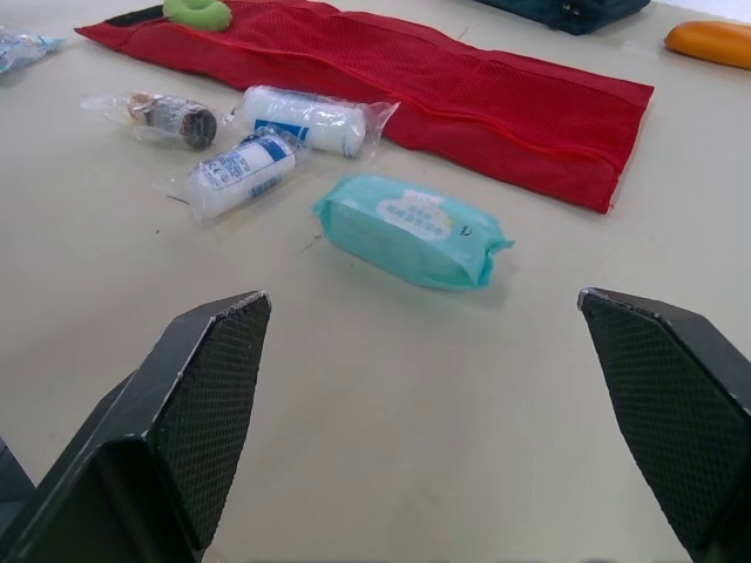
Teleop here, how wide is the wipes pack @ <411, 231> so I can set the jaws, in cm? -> 5.0
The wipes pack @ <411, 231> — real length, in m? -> 0.094
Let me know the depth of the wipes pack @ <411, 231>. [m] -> 0.229
